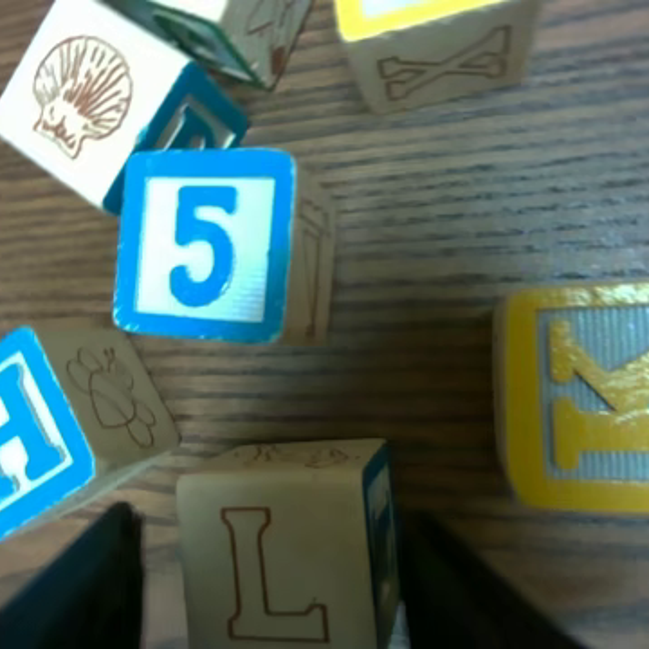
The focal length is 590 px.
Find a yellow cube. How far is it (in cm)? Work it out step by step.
Position in the image: (633, 370)
Edges: (630, 284), (640, 512)
Apparent span = √((640 - 630)² + (512 - 284)²) = 228 px
Actual span ≈ 2.9 cm
Distance = focal length × actual span / apparent span = 590 × 2.9 / 228 = 7.5 cm
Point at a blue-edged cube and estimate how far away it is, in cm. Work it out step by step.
Position in the image: (228, 217)
Edges: (220, 339), (231, 150)
Apparent span = √((231 - 220)² + (339 - 150)²) = 189 px
Actual span ≈ 2.9 cm
Distance = focal length × actual span / apparent span = 590 × 2.9 / 189 = 9.1 cm
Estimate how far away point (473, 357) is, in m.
0.109
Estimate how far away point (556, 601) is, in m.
0.103
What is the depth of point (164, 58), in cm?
9.6
